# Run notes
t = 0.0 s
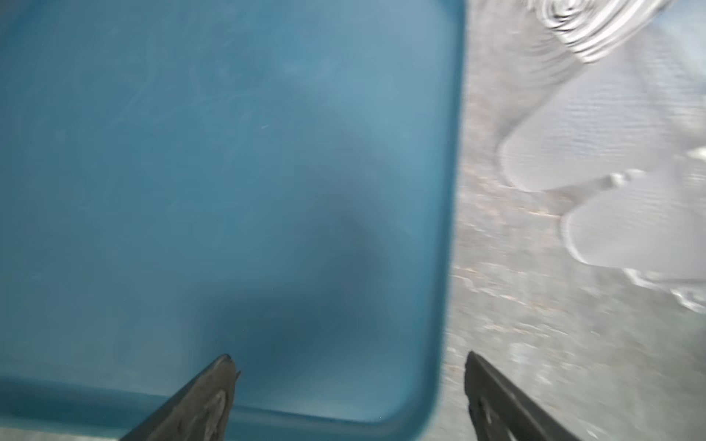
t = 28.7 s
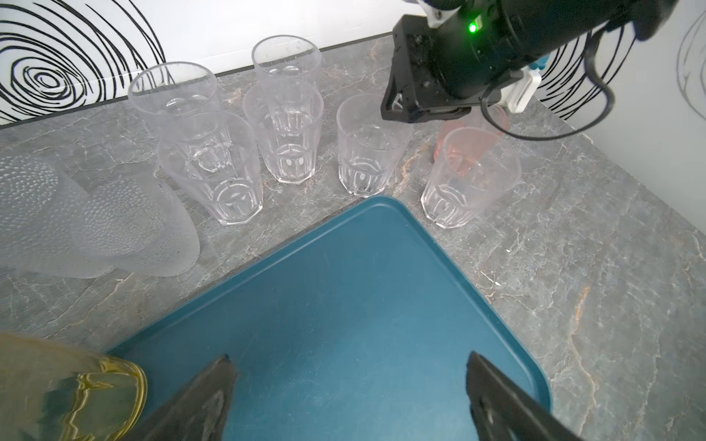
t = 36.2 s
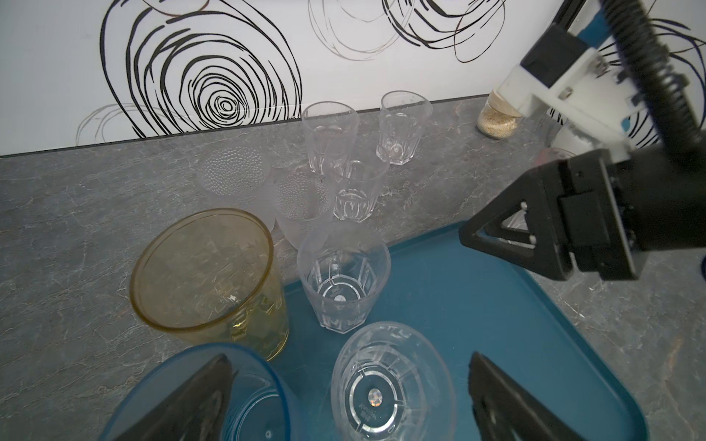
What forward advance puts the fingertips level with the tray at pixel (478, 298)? 173 millimetres.
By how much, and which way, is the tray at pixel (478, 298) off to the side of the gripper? Right: 162 millimetres.
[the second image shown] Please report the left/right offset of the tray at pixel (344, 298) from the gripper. Left: 5 millimetres.
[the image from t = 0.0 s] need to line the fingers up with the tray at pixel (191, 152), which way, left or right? Left.
